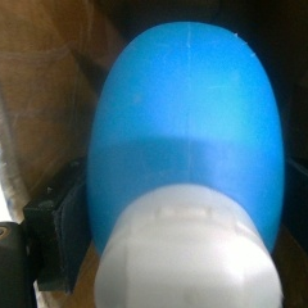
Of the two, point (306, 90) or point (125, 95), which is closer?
point (125, 95)

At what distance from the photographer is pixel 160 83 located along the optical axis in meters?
0.058

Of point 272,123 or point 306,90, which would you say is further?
point 306,90

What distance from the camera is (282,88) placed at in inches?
5.20

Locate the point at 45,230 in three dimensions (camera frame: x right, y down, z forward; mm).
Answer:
(-24, 17, 63)

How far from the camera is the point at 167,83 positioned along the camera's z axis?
0.057 metres

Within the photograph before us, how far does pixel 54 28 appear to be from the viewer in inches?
3.64

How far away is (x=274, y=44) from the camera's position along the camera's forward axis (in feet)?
0.483

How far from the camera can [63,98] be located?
98mm

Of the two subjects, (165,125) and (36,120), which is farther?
(36,120)

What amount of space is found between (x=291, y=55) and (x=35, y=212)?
123 mm

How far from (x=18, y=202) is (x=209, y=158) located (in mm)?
46

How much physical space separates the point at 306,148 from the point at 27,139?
0.091 metres

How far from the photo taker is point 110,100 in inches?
2.48

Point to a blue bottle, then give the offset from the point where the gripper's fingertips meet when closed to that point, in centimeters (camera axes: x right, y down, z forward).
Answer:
(185, 135), offset (-0.7, -1.1, -5.8)

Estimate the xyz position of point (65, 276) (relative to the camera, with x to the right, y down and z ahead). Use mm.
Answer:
(-21, 29, 67)

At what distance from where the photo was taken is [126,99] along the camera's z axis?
2.37 inches
